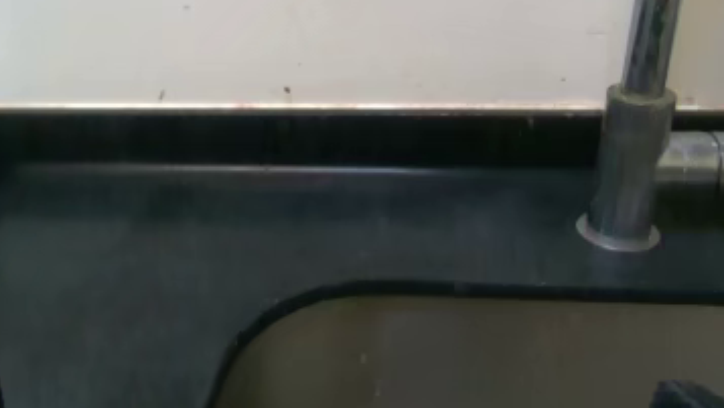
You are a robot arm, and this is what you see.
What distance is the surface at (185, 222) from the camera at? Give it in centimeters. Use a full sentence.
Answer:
In this image, the depth of the surface at (185, 222) is roughly 44.7 centimeters.
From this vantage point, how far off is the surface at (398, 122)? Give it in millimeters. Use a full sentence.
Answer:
The surface at (398, 122) sits 486 millimeters from the camera.
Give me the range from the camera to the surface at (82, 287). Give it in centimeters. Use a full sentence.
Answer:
The surface at (82, 287) has a depth from the camera of 38.9 centimeters.
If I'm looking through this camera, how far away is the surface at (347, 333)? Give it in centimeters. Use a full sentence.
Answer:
From the lens, the surface at (347, 333) is about 39.4 centimeters away.
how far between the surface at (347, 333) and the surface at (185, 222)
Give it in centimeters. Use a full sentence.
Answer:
The segment joining the surface at (347, 333) and the surface at (185, 222) has a length of 13.8 centimeters.
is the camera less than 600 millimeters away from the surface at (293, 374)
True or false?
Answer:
true
